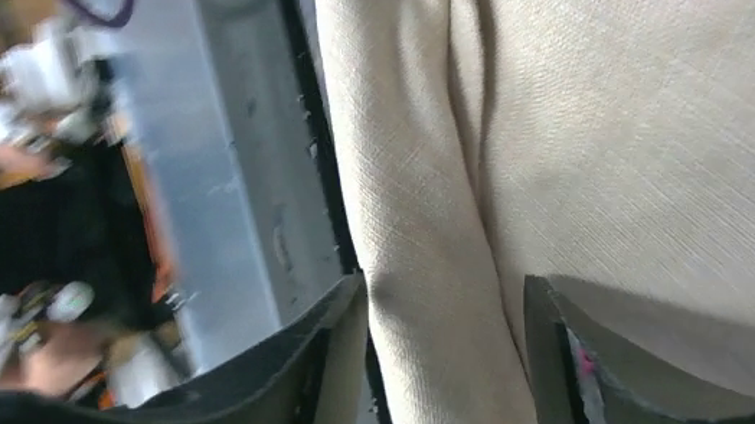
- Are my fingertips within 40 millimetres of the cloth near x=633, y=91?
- no
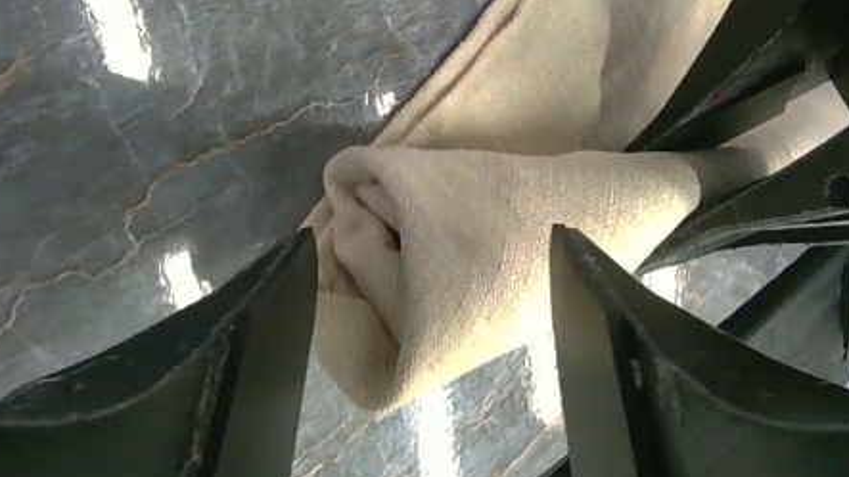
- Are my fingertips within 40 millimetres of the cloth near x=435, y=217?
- yes
